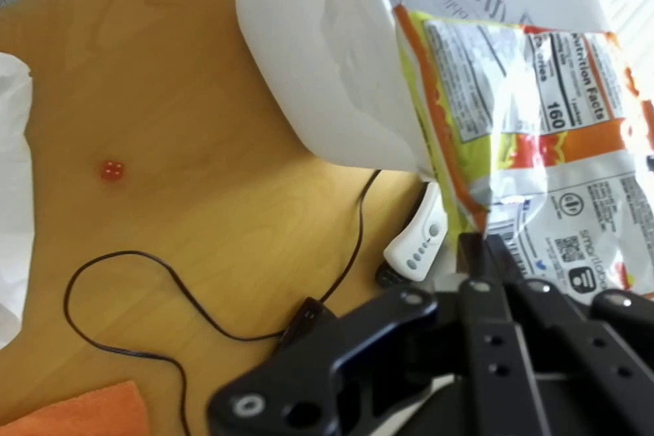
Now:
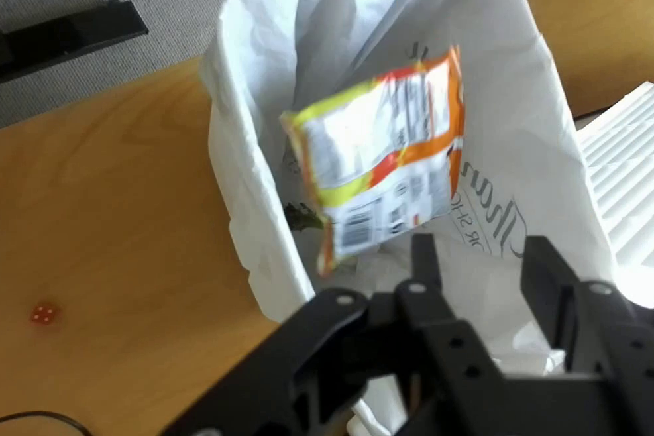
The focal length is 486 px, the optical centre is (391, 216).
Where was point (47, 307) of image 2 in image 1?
[115, 163]
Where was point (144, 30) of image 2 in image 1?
out of view
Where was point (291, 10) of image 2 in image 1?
out of view
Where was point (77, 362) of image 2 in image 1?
[149, 212]
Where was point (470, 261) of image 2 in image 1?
hidden
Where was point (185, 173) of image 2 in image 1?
[209, 34]
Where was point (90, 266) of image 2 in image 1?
[142, 125]
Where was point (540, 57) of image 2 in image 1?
out of view
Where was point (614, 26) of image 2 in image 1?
out of view
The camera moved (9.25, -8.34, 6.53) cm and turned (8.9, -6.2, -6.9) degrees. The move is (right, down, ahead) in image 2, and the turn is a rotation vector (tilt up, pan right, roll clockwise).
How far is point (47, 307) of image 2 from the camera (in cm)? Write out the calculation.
Same point in image 1: (115, 163)
Lens distortion: small
Corrected for the turn = (115, 163) rotated by (-8.9, 6.2, 6.9) degrees = (186, 212)
Parallax in x = 186 - 47 = 139 px
Pixels from centre = 186 - 391 = -205 px
Depth = (focal length * move right - pixels from centre * move ahead) / parallax = (486 * 9.25 - (-205) * 6.53) / 139 = (4495.5 - (-1338.65)) / 139 = 5834.15 / 139 = 42.0 cm
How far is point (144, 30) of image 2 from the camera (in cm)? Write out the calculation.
Same point in image 1: out of view, so can't triangulate
Depth: about 110.3 cm
